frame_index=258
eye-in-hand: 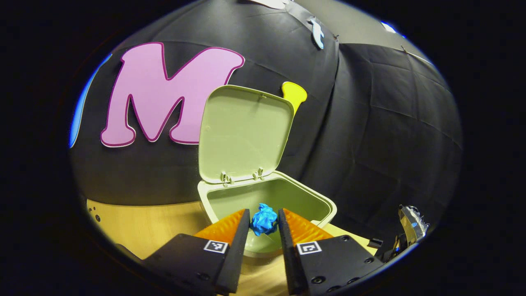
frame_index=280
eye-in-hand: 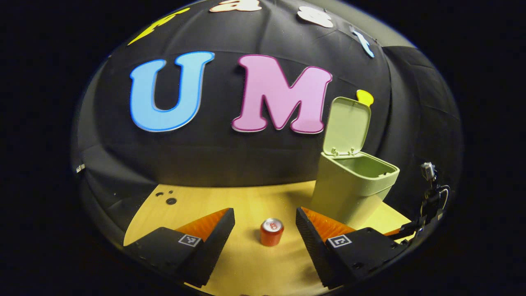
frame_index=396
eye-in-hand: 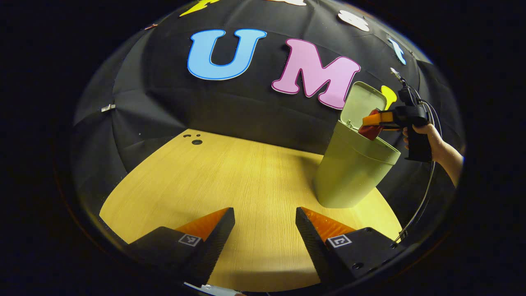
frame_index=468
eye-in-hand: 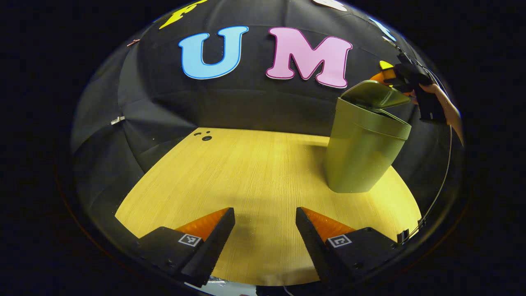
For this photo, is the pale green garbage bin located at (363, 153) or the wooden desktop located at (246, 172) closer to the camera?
The pale green garbage bin.

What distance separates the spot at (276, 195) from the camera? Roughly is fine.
15 inches.

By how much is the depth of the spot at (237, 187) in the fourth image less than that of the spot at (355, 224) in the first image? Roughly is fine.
6 inches.

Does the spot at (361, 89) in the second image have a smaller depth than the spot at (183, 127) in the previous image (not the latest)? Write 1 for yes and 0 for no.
1

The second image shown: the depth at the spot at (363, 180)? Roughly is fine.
8 inches.

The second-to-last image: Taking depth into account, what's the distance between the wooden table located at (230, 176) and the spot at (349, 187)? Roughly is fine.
16 inches.

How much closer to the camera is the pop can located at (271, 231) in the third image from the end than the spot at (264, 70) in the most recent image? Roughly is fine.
7 inches.

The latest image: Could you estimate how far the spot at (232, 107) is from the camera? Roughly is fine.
23 inches.

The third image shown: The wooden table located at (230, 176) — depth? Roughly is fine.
18 inches.

